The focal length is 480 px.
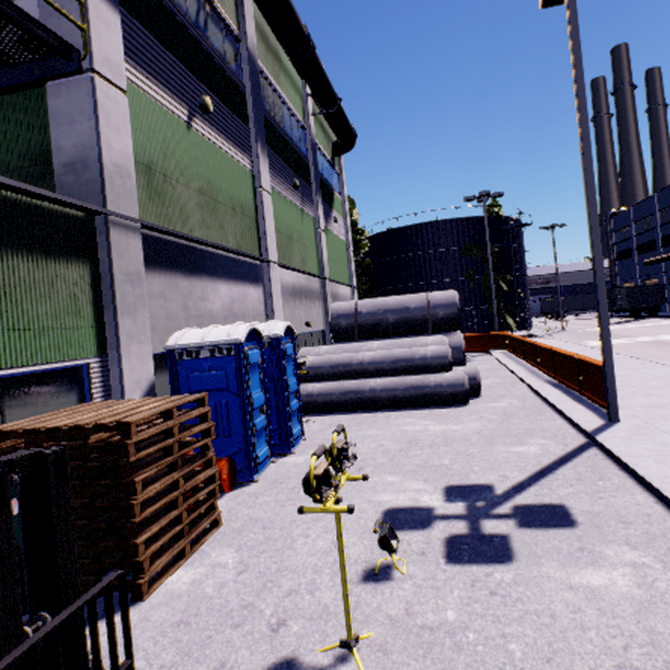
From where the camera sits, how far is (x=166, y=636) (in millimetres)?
4734

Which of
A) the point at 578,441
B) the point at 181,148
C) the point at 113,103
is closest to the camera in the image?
the point at 113,103

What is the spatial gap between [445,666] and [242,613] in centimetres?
210

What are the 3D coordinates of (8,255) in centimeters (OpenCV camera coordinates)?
(-447, -110, 670)

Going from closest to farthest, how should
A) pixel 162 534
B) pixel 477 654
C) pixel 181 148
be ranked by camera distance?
pixel 477 654, pixel 162 534, pixel 181 148

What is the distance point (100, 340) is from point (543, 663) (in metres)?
7.62

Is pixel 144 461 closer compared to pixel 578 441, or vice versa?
pixel 144 461

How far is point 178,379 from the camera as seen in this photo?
30.4ft

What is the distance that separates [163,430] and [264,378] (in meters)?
4.14

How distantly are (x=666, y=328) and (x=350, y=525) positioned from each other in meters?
39.9

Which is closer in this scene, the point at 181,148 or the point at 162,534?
the point at 162,534

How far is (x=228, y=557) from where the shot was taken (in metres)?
6.21

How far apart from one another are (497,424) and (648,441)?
11.3 ft

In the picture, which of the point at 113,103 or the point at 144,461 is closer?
the point at 144,461

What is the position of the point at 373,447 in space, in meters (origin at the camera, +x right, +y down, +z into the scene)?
(0.86, 2.46, 10.70)

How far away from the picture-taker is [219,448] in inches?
363

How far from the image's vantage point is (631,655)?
379cm

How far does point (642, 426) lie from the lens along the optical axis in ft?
31.4

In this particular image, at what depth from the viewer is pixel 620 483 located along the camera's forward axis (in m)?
7.18

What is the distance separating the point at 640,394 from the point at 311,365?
943 centimetres

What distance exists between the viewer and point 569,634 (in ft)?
13.5

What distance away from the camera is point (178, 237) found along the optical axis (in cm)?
1088

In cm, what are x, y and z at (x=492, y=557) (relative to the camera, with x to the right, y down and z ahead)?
(178, 249, 548)
